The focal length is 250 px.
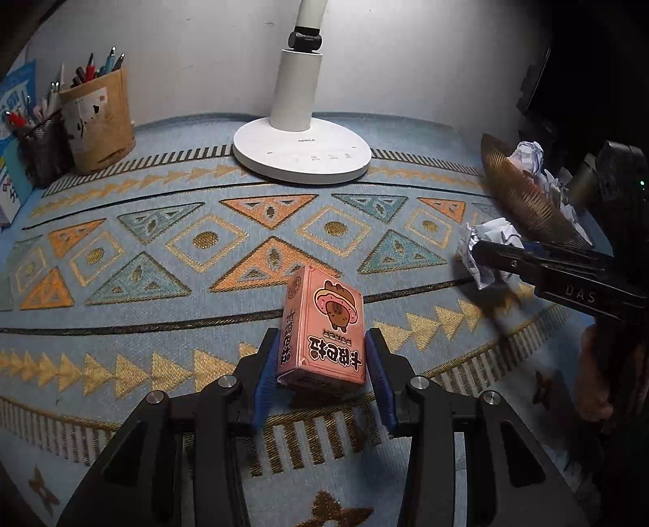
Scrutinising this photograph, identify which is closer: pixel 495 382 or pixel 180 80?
pixel 495 382

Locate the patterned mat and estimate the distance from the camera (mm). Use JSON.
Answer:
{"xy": [162, 251], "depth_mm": 153}

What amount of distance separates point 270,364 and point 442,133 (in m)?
0.473

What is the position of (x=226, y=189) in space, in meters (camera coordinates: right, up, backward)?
(-0.085, 0.072, -0.203)

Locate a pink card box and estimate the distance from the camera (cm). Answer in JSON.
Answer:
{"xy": [321, 333], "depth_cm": 10.6}

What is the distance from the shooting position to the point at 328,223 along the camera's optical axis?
198 mm

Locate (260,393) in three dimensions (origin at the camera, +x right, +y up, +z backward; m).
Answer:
(-0.020, -0.040, -0.073)

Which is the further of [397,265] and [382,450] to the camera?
[397,265]

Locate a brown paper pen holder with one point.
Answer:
(104, 122)

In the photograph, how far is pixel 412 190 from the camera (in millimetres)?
260

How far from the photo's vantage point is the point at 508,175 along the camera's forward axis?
0.769ft

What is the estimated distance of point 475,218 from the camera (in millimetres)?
259

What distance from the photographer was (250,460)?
9.2 cm

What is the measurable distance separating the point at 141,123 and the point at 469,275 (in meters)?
0.453

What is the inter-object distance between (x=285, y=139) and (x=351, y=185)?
3.57 inches

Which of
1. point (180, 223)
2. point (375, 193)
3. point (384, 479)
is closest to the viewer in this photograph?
point (384, 479)

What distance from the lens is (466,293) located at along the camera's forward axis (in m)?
0.182

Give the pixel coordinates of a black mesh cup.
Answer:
(43, 150)

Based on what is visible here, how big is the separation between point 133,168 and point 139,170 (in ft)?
0.050

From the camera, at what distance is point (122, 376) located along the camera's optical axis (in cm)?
9.8

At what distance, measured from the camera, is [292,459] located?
96mm
